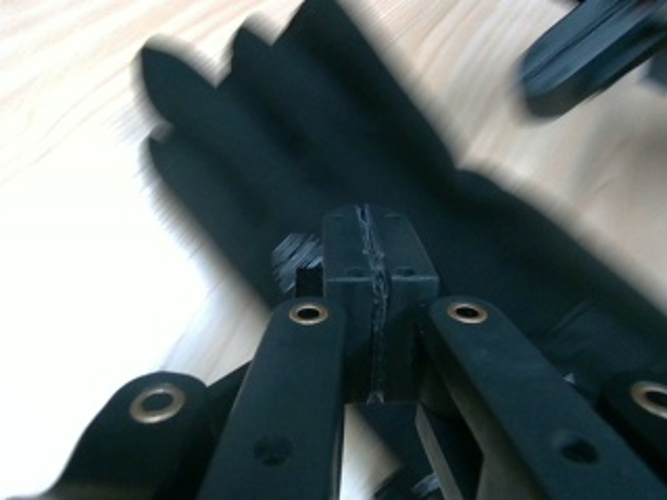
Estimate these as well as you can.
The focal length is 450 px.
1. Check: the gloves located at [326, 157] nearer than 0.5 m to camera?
Yes.
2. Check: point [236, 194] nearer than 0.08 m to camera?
No.
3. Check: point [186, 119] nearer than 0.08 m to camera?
No.
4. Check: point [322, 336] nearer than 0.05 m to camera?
No.
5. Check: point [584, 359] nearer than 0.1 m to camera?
No.
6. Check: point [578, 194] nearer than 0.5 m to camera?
Yes.
